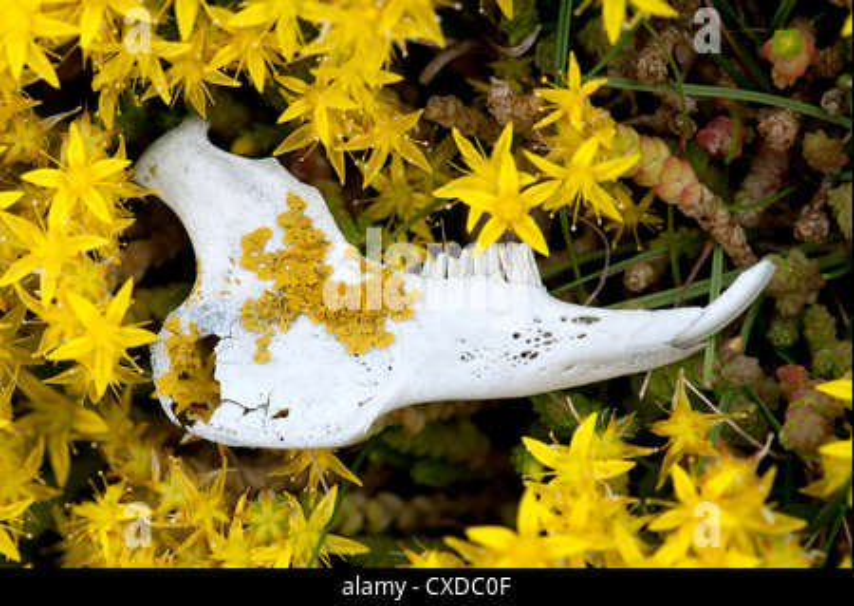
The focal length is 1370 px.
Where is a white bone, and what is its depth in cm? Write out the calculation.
Position in the image: (426, 348)
Opposite edges: (198, 285), (699, 348)
Apparent size = sqrt((699 - 198)**2 + (348 - 285)**2) = 505 px
Real size ~ 5.3 cm
Depth = focal length * real size / apparent size = 1370 * 5.3 / 505 = 14.4 cm
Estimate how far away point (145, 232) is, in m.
0.169
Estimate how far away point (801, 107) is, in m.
0.143
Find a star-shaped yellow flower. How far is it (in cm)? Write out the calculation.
Position in the image: (500, 192)
Opposite edges: (454, 130), (543, 253)
Apparent size = sqrt((543 - 454)**2 + (253 - 130)**2) = 152 px
Real size ~ 1.6 cm
Depth = focal length * real size / apparent size = 1370 * 1.6 / 152 = 14.4 cm
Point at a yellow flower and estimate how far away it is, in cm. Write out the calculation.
Position in the image: (722, 513)
Opposite edges: (649, 529), (805, 521)
Apparent size = sqrt((805 - 649)**2 + (529 - 521)**2) = 156 px
Real size ~ 1.5 cm
Depth = focal length * real size / apparent size = 1370 * 1.5 / 156 = 13.2 cm
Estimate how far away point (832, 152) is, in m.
0.142
